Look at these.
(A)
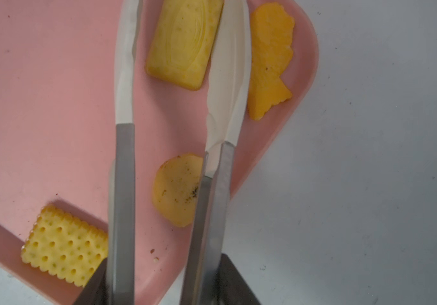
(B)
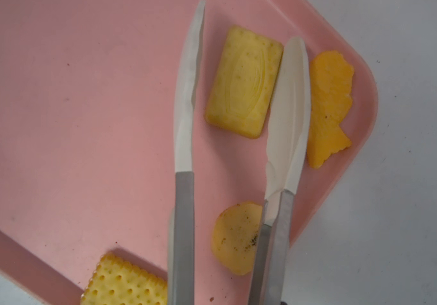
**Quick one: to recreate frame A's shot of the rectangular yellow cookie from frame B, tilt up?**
No.

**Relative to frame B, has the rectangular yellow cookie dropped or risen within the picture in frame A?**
Risen.

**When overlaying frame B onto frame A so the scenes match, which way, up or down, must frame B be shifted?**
Up.

